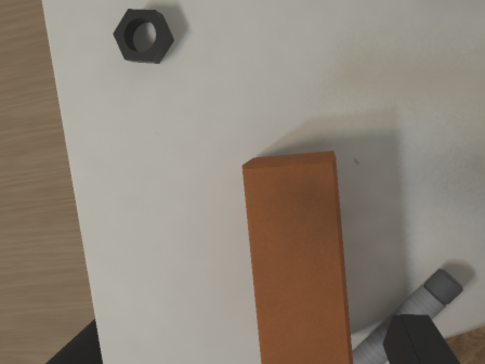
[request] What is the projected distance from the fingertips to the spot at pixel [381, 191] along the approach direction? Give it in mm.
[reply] That'd be 84 millimetres.
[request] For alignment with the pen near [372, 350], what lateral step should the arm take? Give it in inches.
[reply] I'd say 2.6 inches to the right.
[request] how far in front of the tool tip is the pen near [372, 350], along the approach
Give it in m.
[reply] 0.049 metres from the fingertips.
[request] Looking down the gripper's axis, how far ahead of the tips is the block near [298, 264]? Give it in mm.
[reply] The block near [298, 264]: 52 millimetres.
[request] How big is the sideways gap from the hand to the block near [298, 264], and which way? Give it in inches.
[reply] Something like 1.4 inches to the right.
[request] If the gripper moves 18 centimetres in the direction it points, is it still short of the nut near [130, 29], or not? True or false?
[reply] false
